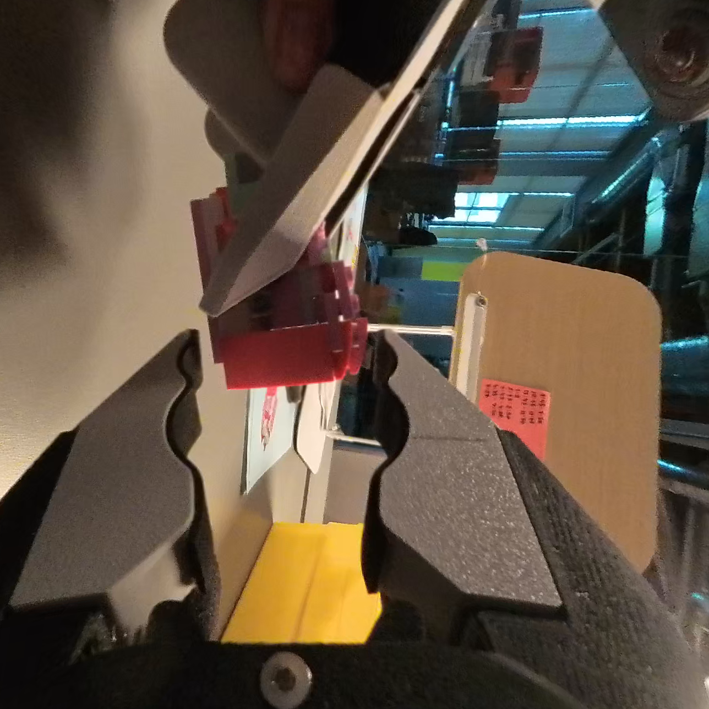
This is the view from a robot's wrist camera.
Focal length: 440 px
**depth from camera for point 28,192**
0.4 feet

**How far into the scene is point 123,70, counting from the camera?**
0.5 feet

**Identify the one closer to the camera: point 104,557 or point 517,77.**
point 104,557

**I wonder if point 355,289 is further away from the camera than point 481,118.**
no

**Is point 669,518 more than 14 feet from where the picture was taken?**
no

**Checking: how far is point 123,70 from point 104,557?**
0.5 feet

